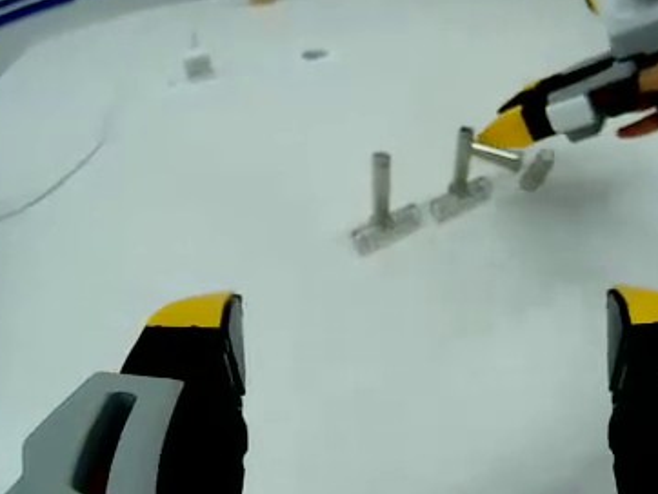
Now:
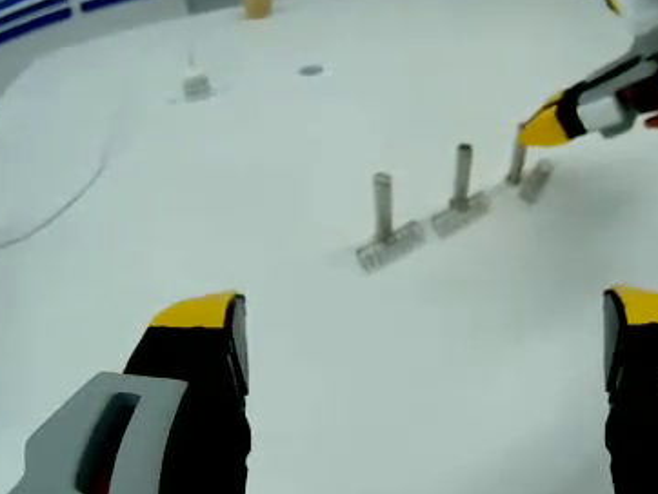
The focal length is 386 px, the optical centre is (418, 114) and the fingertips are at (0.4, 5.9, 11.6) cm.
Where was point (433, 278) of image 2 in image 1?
[431, 265]
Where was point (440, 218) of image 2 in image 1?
[439, 203]
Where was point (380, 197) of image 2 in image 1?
[378, 177]
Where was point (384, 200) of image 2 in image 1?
[382, 181]
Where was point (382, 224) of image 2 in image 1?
[379, 206]
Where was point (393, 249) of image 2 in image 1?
[390, 232]
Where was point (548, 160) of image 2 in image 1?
[548, 150]
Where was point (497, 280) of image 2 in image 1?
[495, 268]
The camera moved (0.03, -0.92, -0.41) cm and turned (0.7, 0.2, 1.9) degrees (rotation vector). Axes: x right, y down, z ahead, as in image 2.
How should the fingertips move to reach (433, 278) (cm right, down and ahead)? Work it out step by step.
In image 1: (431, 265)
Lens distortion: small
Corrected for the turn = (431, 265) rotated by (-0.7, -0.2, -1.9) degrees = (435, 270)
Disparity in y = 270 − 278 = -8 px, too small to triangulate
Estimated depth ≈ 24.6 cm
Right of the camera ≈ 1.0 cm
Down from the camera ≈ 11.2 cm
From the fingertips = (right, down, depth) − fingertips = (1.0, 11.2, 24.6) − (0.4, 5.9, 11.6) = (0.6, 5.3, 13.0) cm
If I closed now, would that point be between the fingertips? no
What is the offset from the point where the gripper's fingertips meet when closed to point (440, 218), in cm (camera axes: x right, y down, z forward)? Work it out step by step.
In image 1: (439, 203)
Lens distortion: small
Corrected for the turn = (439, 203) rotated by (-0.7, -0.2, -1.9) degrees = (441, 207)
Disparity in y = 207 − 218 = -11 px
Pixels from centre = 207 − 114 = 93 px
Depth = (focal length × move down − pixels from centre × move ahead) / disparity = (386 × (-0.92) − 93 × (-0.41)) / (-11) = (-355.12 − (-38.13)) / (-11) = -316.99 / (-11) = 28.8 cm
Right of the camera ≈ 1.7 cm
Down from the camera ≈ 8.0 cm
From the fingertips = (right, down, depth) − fingertips = (1.7, 8.0, 28.8) − (0.4, 5.9, 11.6) = (1.3, 2.1, 17.2) cm
If I closed now, would that point be between the fingertips? no
